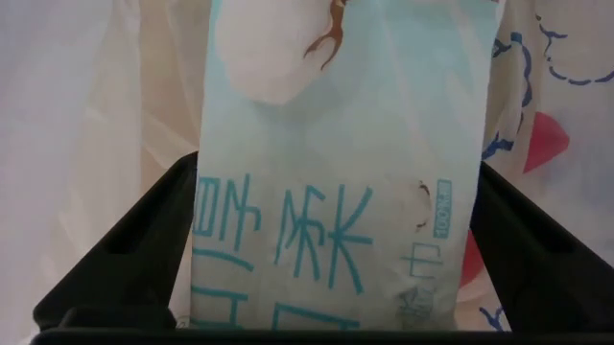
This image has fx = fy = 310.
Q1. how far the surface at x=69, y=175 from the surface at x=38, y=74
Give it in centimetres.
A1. ~7.9 centimetres

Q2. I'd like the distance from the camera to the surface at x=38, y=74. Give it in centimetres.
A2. ~21.2 centimetres

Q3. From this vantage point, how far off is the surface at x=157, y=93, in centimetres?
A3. ~18.8 centimetres

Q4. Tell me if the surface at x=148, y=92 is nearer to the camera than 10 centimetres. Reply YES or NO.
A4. NO

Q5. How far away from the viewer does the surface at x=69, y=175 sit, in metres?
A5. ~0.194 metres

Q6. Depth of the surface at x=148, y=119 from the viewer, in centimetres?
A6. ~18.7 centimetres

